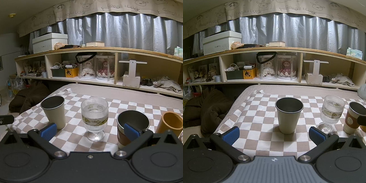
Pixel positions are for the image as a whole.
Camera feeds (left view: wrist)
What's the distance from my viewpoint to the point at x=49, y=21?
109.8 centimeters, roughly.

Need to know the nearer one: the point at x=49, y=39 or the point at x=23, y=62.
The point at x=49, y=39 is in front.

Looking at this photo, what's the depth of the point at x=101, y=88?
Roughly 78.6 centimeters from the viewpoint.

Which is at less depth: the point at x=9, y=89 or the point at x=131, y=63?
It looks like the point at x=131, y=63 is nearer.

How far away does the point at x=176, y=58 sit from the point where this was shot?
Somewhere near 53.9 centimeters.

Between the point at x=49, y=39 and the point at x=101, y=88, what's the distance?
Straight line: 68.0 centimeters.

